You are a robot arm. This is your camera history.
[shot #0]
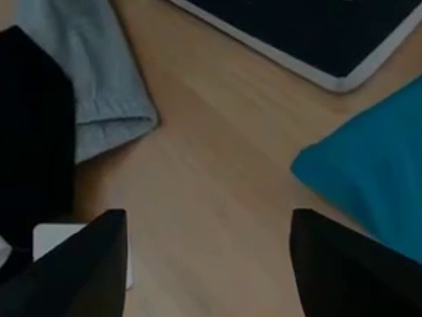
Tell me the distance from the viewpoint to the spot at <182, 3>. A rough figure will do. About 30 cm
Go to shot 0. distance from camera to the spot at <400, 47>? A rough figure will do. About 27 cm
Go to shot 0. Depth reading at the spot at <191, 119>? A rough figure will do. About 28 cm
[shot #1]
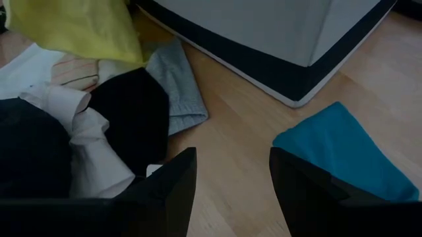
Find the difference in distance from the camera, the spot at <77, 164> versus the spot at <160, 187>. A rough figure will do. About 15 cm
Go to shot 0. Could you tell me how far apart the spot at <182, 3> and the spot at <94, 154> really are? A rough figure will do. About 12 cm
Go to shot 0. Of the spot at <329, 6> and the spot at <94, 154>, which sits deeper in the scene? The spot at <94, 154>
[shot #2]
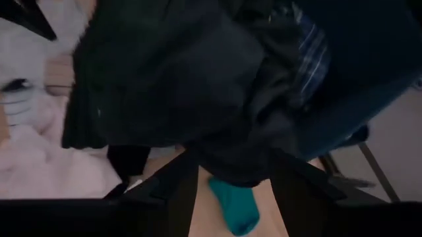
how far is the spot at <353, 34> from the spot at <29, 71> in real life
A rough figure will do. About 54 cm
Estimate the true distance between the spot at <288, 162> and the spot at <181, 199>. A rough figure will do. About 4 cm
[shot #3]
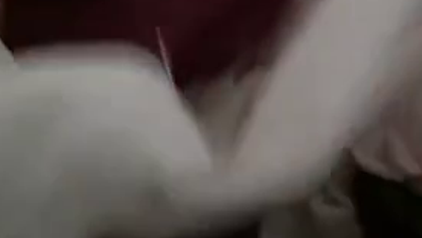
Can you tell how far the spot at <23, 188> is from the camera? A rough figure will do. About 9 cm
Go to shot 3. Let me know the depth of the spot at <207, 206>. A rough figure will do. About 8 cm
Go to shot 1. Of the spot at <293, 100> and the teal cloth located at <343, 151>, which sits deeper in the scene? The spot at <293, 100>
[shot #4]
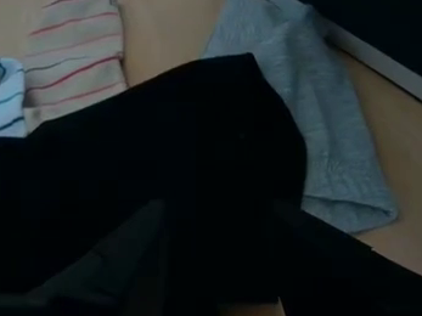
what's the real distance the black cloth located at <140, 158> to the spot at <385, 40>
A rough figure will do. About 14 cm
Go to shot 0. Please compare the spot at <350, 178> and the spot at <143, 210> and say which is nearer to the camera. The spot at <350, 178>
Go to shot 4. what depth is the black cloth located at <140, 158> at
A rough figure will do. About 19 cm
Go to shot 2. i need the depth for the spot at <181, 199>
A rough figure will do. About 7 cm
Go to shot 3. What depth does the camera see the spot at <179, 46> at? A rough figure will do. About 12 cm
